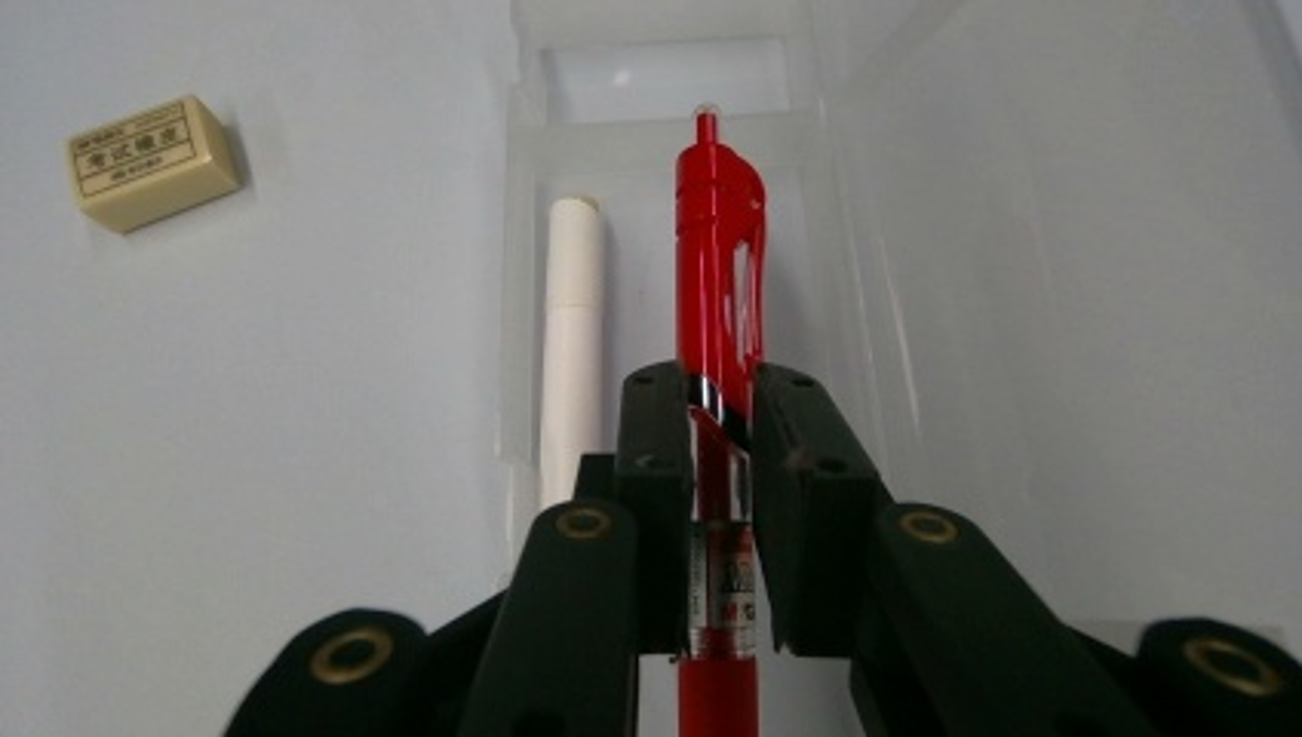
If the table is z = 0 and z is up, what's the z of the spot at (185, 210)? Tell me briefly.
It's 0.0 cm up.

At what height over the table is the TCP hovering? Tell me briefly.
The drop is 3.4 cm.

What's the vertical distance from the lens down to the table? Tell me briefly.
It's 14.4 cm up.

